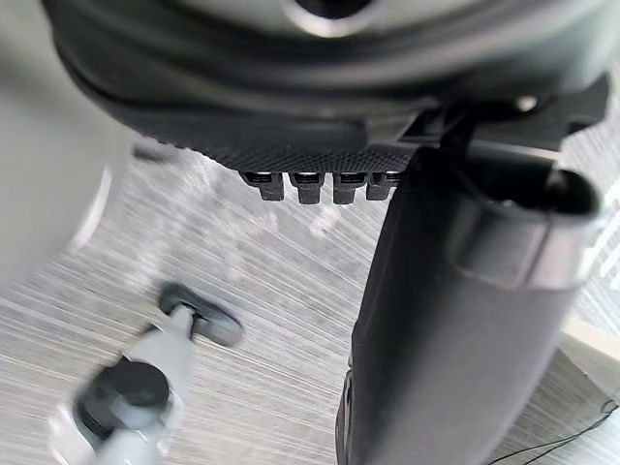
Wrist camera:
point (322,340) camera depth ... 31.2 inches
d(point (267,350), point (279,379)) ... 4.3 inches
camera range to point (140,203) ... 21.3 inches
point (279,379) depth ... 31.2 inches
point (421,441)/point (231,440) closer to camera ... Point (421,441)
distant one of point (267,350), point (230,328) ... Point (267,350)
Euclidean distance point (230,328) to point (231,440) ... 16.4 inches
